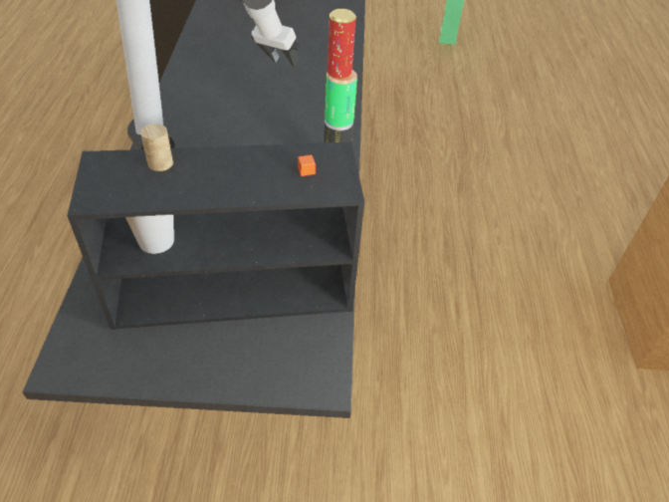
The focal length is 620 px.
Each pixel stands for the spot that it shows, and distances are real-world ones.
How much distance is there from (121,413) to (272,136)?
1036 mm

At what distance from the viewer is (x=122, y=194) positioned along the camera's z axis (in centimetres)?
104.7

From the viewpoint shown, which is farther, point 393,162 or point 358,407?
point 393,162

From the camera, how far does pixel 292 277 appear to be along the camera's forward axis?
1.338 m

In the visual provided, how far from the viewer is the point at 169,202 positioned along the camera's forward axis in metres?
1.039

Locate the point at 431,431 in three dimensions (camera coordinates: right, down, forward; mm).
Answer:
(318, 593, 2011)

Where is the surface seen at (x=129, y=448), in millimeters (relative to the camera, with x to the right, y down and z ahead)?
(-635, 614, 1934)

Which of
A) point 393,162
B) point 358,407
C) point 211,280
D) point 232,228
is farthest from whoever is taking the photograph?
point 393,162

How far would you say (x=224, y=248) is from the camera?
1.180 meters

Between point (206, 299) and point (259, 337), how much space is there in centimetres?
14.3

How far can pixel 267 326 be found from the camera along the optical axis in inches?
49.65

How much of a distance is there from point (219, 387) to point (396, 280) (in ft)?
4.497

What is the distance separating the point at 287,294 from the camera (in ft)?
4.285

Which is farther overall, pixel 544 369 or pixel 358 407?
pixel 544 369

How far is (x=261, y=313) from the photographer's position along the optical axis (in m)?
1.270

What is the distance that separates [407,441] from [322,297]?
895 mm

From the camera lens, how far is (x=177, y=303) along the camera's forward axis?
1.278m
